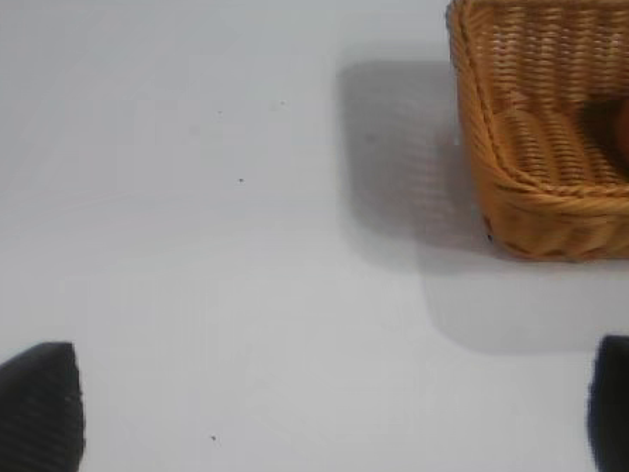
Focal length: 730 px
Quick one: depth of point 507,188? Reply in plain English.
Close to 38.3 cm.
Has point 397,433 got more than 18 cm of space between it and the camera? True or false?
True.
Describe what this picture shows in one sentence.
A brown woven basket, partly out of frame at the upper right, sits on a mostly empty white surface, with dark gripper fingers visible at the lower left and right edges.
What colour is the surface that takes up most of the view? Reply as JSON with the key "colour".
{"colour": "white"}
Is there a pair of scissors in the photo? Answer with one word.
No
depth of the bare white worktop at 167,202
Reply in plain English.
47.7 cm or so.
